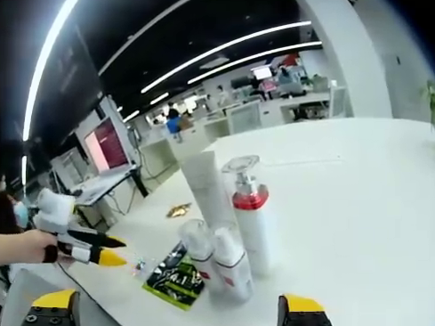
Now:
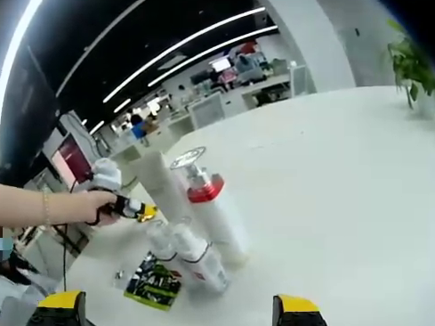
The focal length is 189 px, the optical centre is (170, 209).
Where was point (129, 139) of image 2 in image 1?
[162, 132]
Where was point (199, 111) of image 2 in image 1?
[237, 116]
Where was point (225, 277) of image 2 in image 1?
[252, 286]
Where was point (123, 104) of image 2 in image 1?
[160, 97]
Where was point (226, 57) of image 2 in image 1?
[268, 66]
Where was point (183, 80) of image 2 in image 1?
[223, 83]
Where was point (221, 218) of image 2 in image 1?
[261, 229]
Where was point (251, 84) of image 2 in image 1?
[290, 97]
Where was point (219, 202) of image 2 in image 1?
[261, 213]
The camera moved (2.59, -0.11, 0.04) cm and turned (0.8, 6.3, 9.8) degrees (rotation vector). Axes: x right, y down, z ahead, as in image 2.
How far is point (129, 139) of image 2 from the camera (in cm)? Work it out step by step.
Match in image 1: (162, 132)
Lens distortion: too large to triangulate
Estimated depth: about 323.9 cm
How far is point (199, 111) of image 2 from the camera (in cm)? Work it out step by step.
Match in image 1: (237, 116)
Lens distortion: too large to triangulate
Estimated depth: about 170.4 cm
